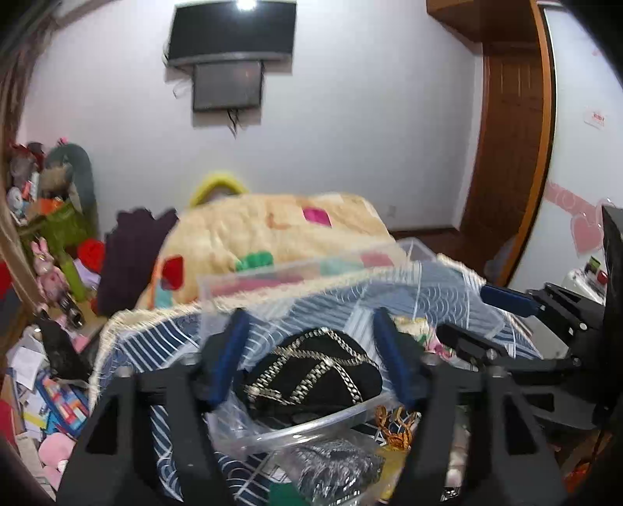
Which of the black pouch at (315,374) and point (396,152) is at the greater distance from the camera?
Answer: Point (396,152)
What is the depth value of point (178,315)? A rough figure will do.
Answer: Approximately 27 cm
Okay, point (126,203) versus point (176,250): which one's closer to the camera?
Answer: Point (176,250)
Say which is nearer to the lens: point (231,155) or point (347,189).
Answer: Point (231,155)
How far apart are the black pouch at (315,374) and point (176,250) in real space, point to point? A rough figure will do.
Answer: Approximately 54 cm
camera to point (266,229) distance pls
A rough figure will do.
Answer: Approximately 64 cm
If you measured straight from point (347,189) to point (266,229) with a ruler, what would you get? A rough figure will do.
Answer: Approximately 111 cm
